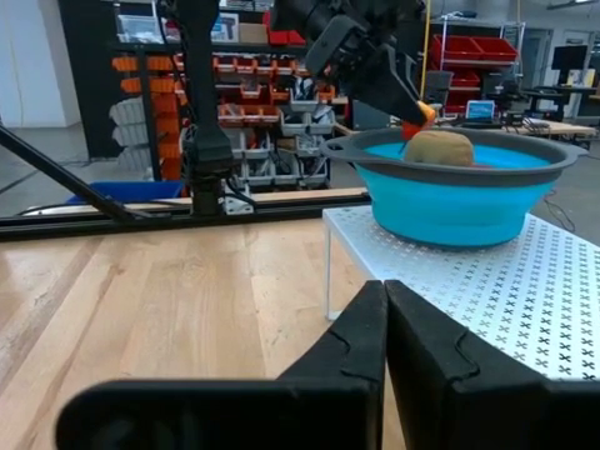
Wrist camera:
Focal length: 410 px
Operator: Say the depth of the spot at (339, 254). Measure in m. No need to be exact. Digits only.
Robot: 0.65
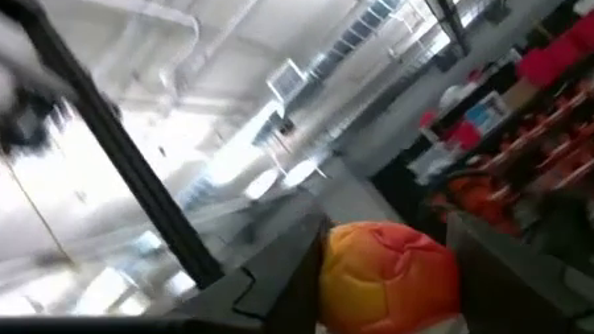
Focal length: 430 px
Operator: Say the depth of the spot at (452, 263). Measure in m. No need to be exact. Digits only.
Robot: 0.10
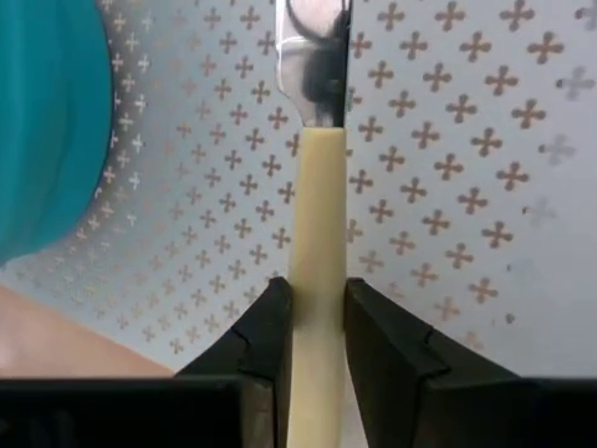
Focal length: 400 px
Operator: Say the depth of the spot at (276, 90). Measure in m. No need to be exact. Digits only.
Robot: 0.13
